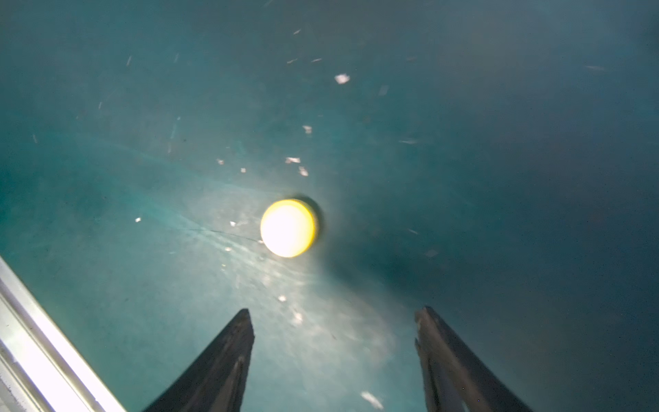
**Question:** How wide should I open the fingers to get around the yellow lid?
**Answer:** approximately 3.5 centimeters

